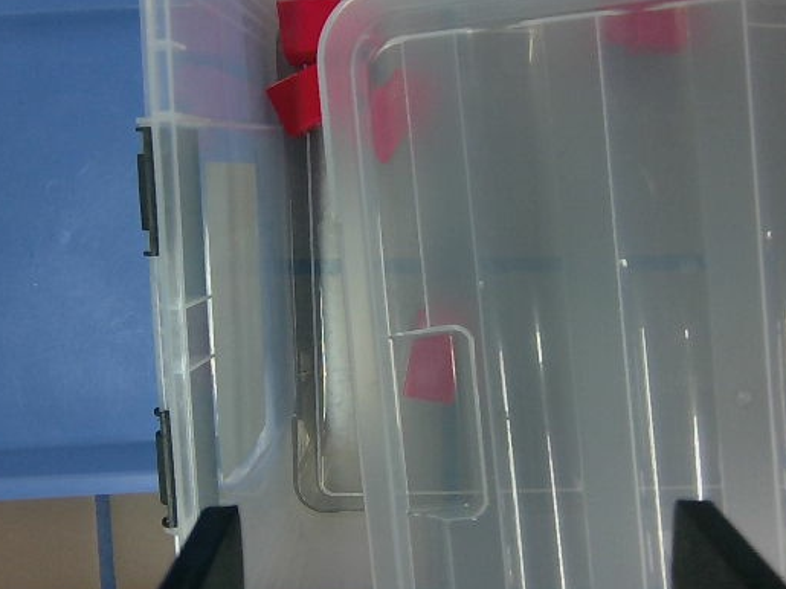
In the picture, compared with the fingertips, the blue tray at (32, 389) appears higher.
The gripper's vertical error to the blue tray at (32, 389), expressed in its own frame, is 6.2 cm down.
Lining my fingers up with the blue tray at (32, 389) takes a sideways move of 25.8 cm left.
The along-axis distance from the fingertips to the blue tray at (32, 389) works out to 30.5 cm.
